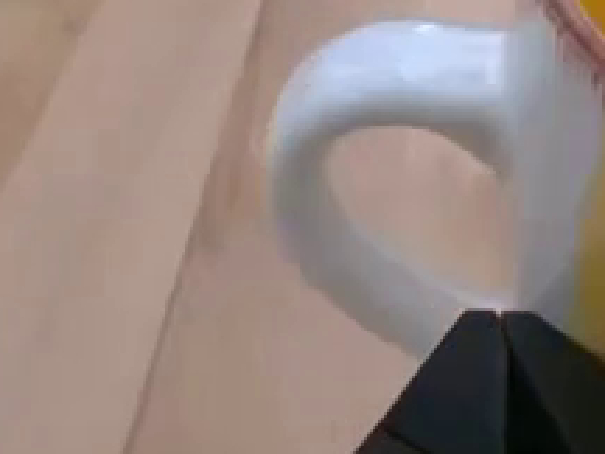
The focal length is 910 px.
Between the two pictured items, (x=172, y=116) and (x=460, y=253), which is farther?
(x=172, y=116)

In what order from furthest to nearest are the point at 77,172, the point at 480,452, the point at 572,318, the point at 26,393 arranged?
the point at 77,172
the point at 26,393
the point at 572,318
the point at 480,452

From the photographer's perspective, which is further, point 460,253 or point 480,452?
point 460,253

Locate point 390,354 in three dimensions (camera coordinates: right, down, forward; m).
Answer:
(0.018, 0.025, 0.177)

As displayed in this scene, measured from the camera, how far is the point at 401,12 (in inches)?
9.92

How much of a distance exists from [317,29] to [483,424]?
0.19 m

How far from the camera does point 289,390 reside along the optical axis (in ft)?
0.57

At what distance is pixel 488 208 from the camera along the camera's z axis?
0.20 m

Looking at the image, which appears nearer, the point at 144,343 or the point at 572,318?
the point at 572,318

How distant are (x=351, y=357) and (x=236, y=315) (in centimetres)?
2.5

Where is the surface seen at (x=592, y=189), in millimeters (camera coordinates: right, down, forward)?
(26, -3, 79)

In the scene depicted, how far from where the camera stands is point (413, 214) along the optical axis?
202mm

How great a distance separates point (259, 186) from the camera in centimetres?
21.0

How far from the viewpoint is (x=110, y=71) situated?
242 millimetres

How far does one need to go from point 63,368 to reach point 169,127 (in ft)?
0.23

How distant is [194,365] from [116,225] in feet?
0.14

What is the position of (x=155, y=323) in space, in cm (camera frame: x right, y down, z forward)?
(-2.8, 1.9, 18.6)

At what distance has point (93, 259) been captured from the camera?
0.20 m

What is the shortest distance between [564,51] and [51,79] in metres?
0.19

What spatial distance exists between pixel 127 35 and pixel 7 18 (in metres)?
0.04

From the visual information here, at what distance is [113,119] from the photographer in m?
0.23

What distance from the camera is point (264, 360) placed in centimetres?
17.9

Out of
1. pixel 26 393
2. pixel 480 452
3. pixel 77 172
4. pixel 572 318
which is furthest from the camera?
pixel 77 172
